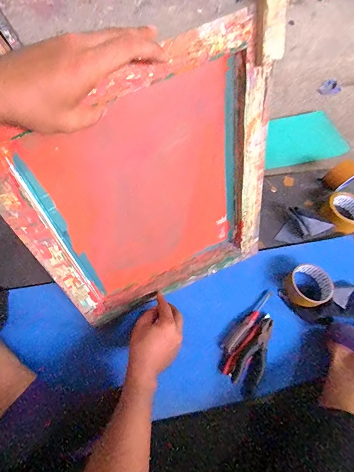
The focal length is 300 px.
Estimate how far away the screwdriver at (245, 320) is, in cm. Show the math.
Edge pixels: (271, 290), (223, 351)
True size across the view ≈ 16.5 cm
Apparent size = √((271 − 223)² + (351 − 290)²) = 78 px
Depth = focal length × true size / apparent size = 300 × 16.5 / 78 = 63.5 cm
